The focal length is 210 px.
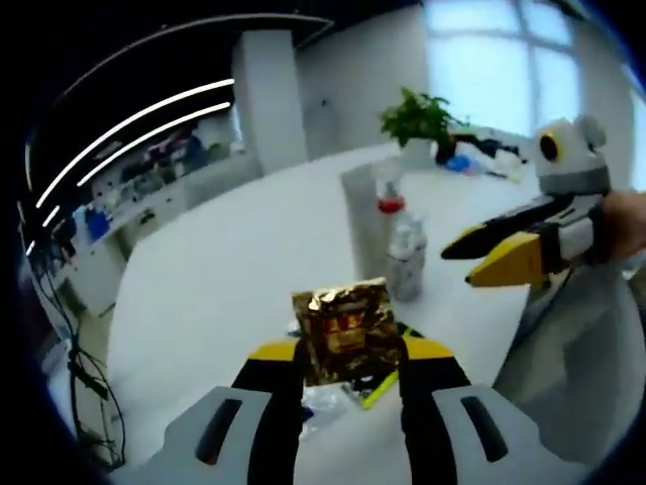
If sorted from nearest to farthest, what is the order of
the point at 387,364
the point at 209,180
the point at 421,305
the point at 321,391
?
1. the point at 387,364
2. the point at 321,391
3. the point at 421,305
4. the point at 209,180

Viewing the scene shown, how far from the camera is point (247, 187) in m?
0.951

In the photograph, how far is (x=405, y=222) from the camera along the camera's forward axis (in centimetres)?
25.1

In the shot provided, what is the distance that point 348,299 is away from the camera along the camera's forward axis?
13.2cm

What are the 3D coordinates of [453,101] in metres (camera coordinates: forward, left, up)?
(1.539, -1.089, 1.453)

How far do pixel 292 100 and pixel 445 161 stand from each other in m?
2.347

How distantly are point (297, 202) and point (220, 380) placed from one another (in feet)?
1.839

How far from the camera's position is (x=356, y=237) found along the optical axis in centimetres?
26.1

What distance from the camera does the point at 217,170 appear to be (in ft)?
3.235

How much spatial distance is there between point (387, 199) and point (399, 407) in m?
0.254

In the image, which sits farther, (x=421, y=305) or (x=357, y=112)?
(x=357, y=112)

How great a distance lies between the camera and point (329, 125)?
2780 millimetres

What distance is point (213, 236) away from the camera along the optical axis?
558mm

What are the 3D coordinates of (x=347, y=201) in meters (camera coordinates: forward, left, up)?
(0.231, -0.005, 0.051)

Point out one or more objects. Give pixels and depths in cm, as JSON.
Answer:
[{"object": "round white table", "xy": [222, 273], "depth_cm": 40.9}, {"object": "crinkled gold foil sachet", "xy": [343, 328], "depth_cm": 12.3}]

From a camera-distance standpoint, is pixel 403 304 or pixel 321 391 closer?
pixel 321 391

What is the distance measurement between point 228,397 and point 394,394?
0.665 feet

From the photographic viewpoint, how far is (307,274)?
37.9 centimetres
